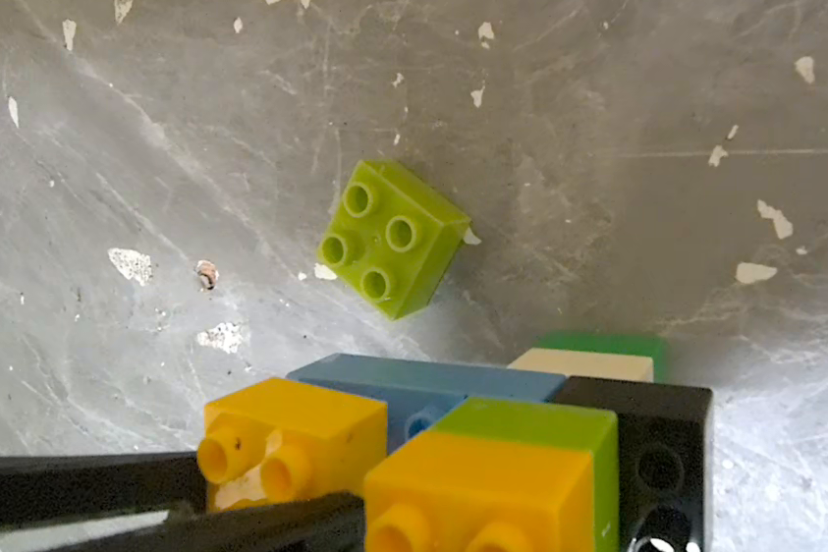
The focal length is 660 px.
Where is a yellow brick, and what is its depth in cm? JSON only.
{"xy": [292, 440], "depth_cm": 12.4}
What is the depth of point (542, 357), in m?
0.161
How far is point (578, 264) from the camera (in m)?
0.177
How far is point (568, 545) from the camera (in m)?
0.091
